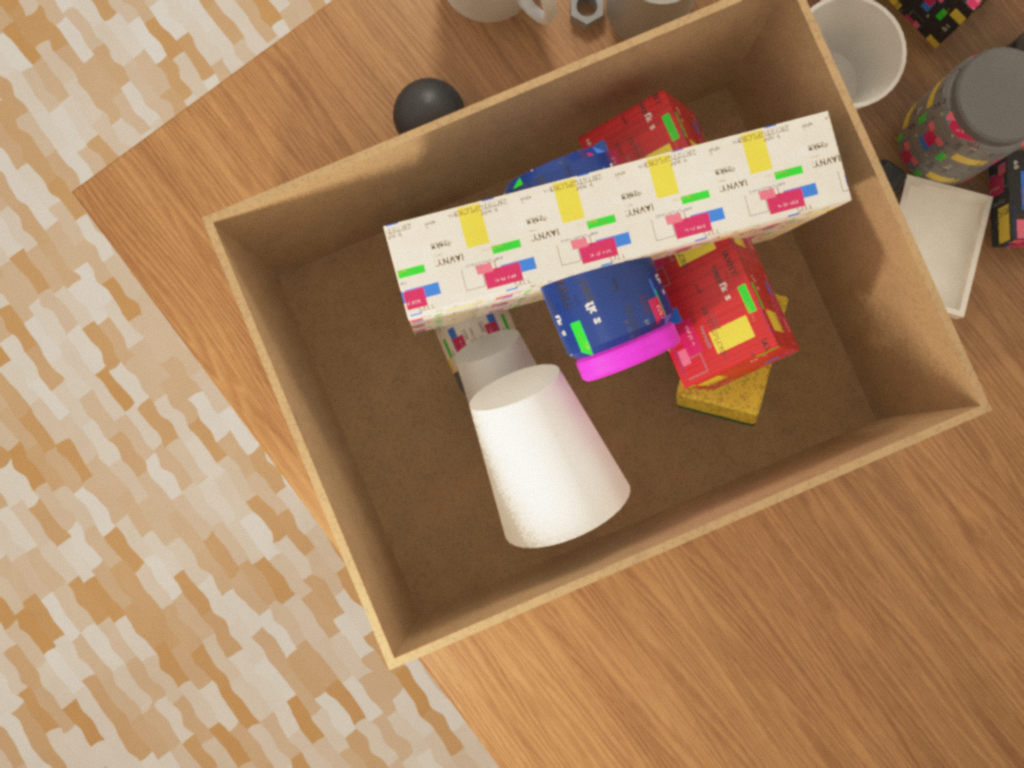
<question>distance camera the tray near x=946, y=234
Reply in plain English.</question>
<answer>Depth: 98.3 cm.</answer>
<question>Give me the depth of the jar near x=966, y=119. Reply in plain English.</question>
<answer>Its depth is about 86.2 cm.</answer>
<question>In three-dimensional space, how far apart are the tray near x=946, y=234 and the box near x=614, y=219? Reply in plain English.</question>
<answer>Around 37.1 cm.</answer>
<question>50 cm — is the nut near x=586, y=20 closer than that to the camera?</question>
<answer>no</answer>
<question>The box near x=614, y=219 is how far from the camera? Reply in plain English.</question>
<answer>That's 74.5 cm.</answer>
